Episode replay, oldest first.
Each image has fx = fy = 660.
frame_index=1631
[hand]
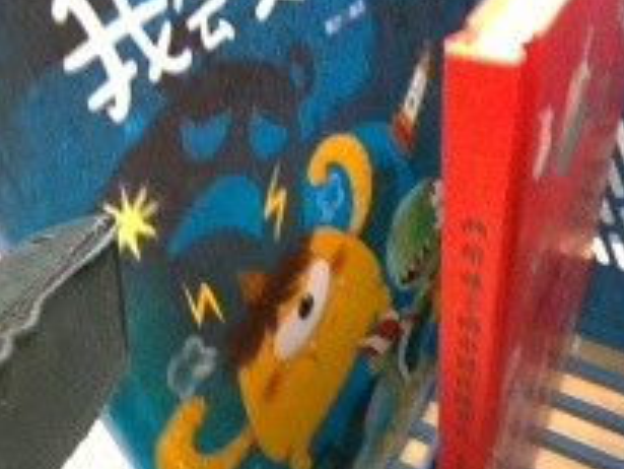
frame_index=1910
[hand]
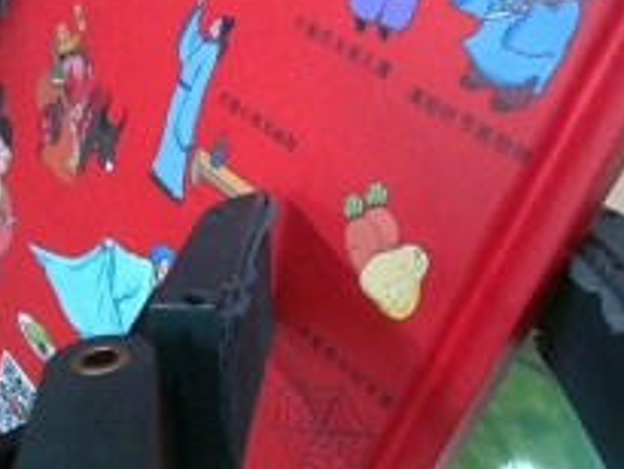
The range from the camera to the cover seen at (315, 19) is 3 in.
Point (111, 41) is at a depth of 5 in.
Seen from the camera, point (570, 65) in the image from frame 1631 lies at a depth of 5 in.
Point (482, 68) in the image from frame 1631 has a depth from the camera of 3 in.
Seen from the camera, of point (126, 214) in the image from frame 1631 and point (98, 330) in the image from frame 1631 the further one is point (126, 214) in the image from frame 1631.
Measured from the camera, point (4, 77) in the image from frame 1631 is 5 in away.
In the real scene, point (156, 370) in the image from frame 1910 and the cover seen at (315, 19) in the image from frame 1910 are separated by 2 in, point to point.
